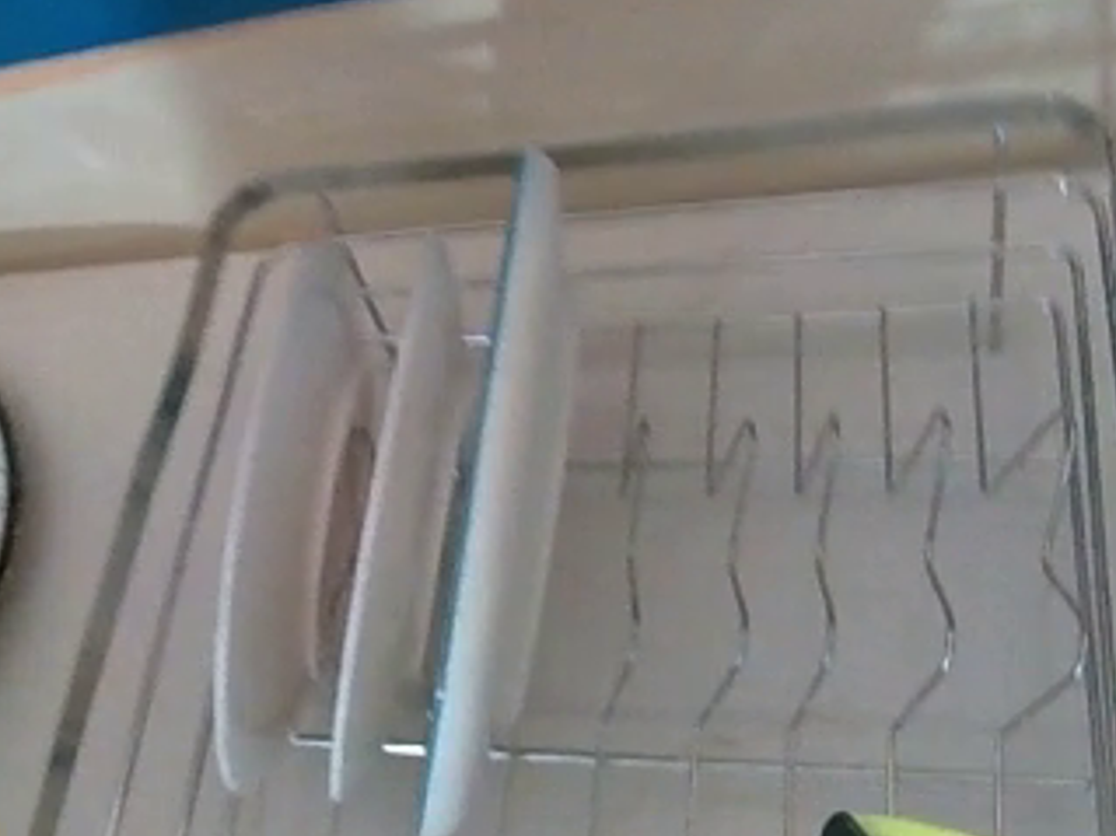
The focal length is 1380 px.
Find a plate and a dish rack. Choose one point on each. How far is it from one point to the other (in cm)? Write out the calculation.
Plate: at (512, 480), depth: about 31.5 cm
Dish rack: at (869, 571), depth: about 47.2 cm
Difference in the image plane: about 14.3 cm
Depth difference = 47.2 - 31.5 = 15.7 cm
Straight-line distance = sqrt(difference in the image plane^2 + depth difference^2) = sqrt(14.3^2 + 15.7^2) = 21.2 cm
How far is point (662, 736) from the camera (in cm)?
46.4
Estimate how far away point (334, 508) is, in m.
0.381
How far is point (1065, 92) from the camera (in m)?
0.517
